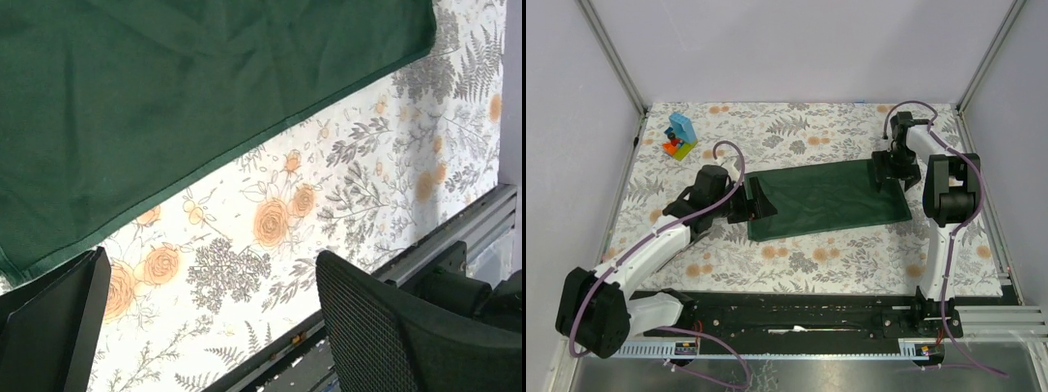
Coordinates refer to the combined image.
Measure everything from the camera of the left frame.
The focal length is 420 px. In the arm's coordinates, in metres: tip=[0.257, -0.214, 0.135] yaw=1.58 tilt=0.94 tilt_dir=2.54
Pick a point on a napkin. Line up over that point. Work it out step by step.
Napkin: at (133, 91)
Where the gripper would land: (83, 208)
Error right in the picture ≈ 0.034 m
Error up in the picture ≈ 0.069 m
Picture right, in the arm's axes = (cos(yaw), sin(yaw)) = (cos(1.58), sin(1.58)) = (-0.009, 1.000)
Picture up, in the arm's axes = (-sin(yaw), cos(yaw)) = (-1.000, -0.009)
Move = error right × picture right + error up × picture up = 0.034 × (-0.009, 1.000) + 0.069 × (-1.000, -0.009) = (-0.069, 0.033) m
Goal = tip + move = (0.257, -0.214) + (-0.069, 0.033) = (0.188, -0.181) m
Length of the move = √((-0.069)² + 0.033²) = 0.076 m
Already lined up (within 0.02 m)? 0.076 ≥ 0.02, so no
